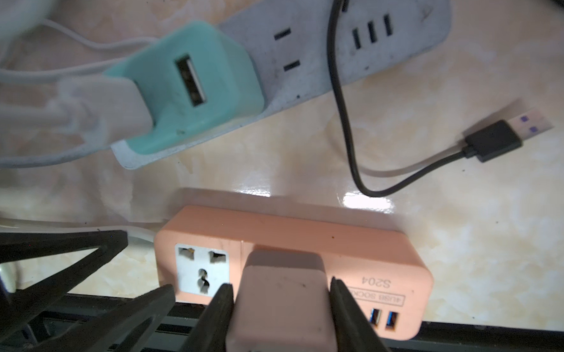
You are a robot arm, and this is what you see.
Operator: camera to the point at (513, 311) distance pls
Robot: 14.7 cm
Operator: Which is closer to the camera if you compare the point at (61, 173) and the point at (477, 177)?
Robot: The point at (477, 177)
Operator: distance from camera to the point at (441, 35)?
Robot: 9.2 cm
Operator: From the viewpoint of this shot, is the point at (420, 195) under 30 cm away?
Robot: Yes
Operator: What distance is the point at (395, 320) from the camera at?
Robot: 12.3 cm
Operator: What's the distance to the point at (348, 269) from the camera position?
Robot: 11.7 cm
